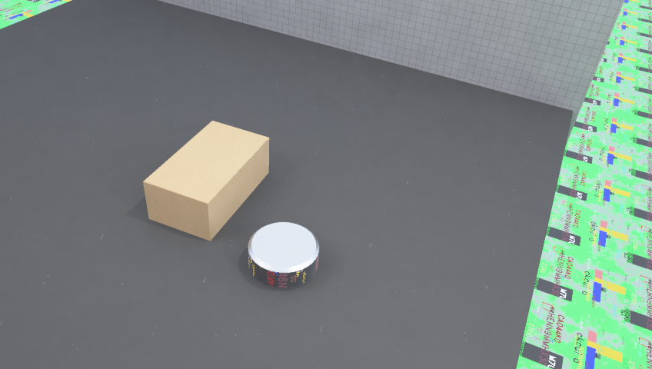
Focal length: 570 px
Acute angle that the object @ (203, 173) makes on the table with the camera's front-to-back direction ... 19°
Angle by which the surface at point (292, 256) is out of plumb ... 90°
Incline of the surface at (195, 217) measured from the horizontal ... 90°
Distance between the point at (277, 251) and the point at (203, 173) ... 0.15 metres
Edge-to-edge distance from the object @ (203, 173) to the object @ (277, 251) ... 0.06 metres
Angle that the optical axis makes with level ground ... 38°
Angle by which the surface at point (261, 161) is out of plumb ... 0°
